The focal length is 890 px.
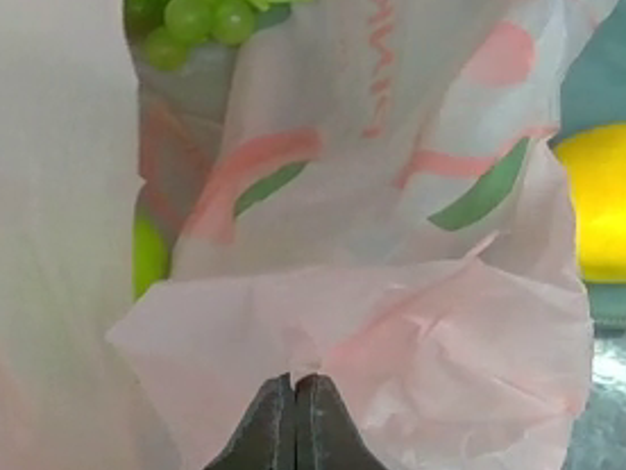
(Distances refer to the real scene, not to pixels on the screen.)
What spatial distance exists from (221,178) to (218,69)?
0.057m

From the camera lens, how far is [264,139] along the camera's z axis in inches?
14.48

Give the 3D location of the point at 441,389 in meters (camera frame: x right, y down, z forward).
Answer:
(0.025, 0.030, 0.171)

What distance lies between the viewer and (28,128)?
0.677 feet

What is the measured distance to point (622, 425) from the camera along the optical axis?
36.6 cm

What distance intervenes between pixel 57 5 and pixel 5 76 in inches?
0.88

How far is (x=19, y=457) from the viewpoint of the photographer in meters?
0.183

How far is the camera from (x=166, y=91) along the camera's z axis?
1.284 ft

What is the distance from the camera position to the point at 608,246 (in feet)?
1.045

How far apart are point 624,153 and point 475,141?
0.455ft

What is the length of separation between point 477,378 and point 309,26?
0.231m

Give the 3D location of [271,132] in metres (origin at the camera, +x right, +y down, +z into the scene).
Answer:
(-0.017, -0.041, 0.368)

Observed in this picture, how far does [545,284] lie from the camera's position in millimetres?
184

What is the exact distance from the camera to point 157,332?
0.161 metres

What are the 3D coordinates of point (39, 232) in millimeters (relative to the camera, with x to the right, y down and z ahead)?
(-62, 0, 202)

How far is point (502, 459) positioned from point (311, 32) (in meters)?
0.238

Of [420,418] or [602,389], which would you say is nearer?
[420,418]

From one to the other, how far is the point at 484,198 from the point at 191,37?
0.195m

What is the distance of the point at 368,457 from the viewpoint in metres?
0.104
